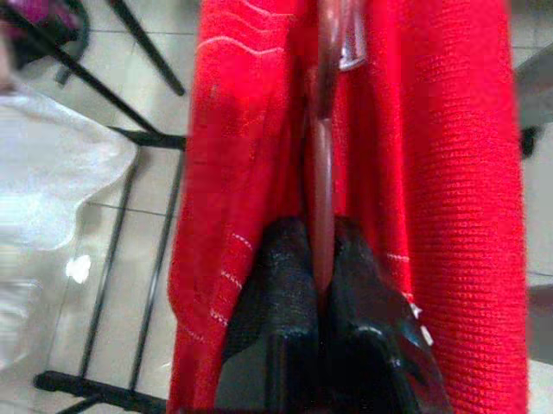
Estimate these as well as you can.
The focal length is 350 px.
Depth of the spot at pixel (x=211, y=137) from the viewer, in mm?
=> Around 89 millimeters
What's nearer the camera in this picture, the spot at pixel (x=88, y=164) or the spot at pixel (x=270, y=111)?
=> The spot at pixel (x=270, y=111)
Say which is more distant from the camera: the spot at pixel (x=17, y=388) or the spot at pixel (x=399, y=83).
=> The spot at pixel (x=17, y=388)
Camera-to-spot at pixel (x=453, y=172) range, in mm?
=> Around 81 millimeters
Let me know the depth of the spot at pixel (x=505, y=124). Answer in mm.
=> Around 81 millimeters
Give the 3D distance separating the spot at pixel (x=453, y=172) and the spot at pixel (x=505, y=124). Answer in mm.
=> Around 17 millimeters
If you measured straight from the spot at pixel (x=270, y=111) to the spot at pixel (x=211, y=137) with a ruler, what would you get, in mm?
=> Around 17 millimeters
